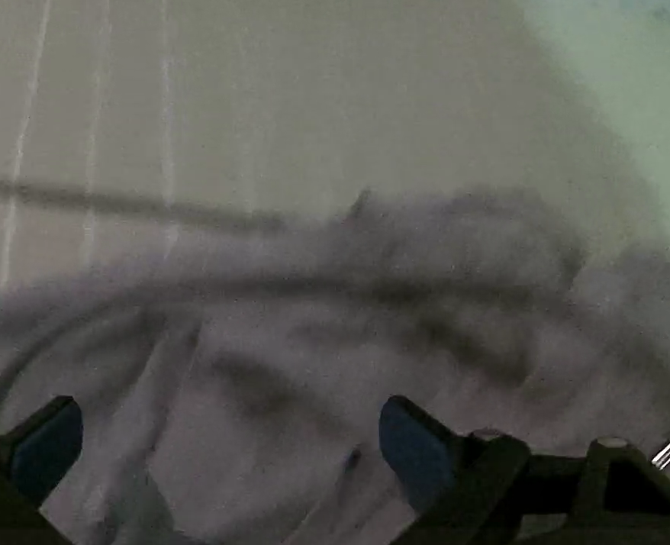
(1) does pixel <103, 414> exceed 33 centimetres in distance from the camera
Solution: no
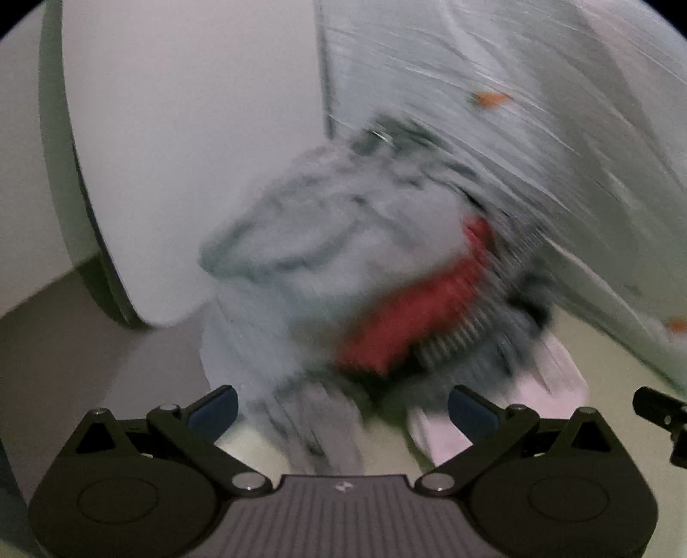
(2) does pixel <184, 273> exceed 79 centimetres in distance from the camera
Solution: no
